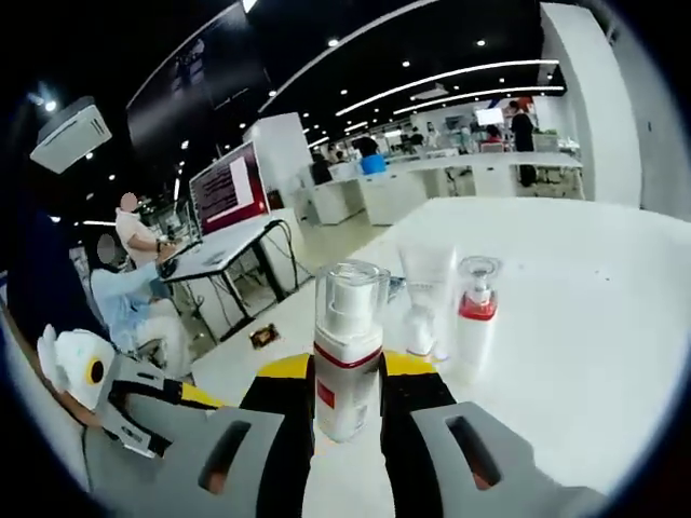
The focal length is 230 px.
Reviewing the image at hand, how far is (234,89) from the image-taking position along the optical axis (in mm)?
404

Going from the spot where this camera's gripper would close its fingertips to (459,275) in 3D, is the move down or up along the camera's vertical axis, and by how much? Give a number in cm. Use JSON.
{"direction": "up", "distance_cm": 3.5}

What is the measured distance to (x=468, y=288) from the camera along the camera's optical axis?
193mm

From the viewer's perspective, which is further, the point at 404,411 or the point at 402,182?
the point at 402,182

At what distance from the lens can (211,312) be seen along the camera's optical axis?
64.48 inches

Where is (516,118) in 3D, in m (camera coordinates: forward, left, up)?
(2.550, -2.885, 2.328)

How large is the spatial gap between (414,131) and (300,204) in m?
3.479

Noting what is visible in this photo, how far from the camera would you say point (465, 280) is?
193mm

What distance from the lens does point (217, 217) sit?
65.9 cm

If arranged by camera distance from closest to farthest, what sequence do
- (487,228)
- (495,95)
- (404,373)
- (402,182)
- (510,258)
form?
(404,373) → (510,258) → (487,228) → (402,182) → (495,95)

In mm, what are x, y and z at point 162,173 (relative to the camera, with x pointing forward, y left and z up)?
(3479, 3971, 1753)

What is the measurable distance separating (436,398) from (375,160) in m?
3.186

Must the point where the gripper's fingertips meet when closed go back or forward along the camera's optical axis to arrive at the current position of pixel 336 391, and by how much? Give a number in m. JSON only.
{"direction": "back", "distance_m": 0.027}

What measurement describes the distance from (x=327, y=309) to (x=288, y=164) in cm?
476.8

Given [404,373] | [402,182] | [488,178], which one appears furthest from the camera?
[402,182]

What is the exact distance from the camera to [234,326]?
171.8cm

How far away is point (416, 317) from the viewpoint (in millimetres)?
215

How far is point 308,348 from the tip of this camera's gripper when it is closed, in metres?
0.287

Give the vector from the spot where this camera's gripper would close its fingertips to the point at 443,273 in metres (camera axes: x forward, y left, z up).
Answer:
(0.072, -0.078, 0.038)

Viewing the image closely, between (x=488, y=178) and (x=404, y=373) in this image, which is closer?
(x=404, y=373)

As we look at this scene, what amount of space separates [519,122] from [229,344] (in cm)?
447.6

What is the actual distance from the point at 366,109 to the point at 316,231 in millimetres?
3671

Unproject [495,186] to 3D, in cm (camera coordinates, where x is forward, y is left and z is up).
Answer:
(180.8, -143.1, 66.4)

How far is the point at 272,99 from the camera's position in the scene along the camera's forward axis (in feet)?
11.440

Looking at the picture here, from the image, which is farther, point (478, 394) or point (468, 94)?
point (468, 94)

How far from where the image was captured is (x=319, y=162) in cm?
370.8

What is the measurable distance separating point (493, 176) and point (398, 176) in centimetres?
117.5
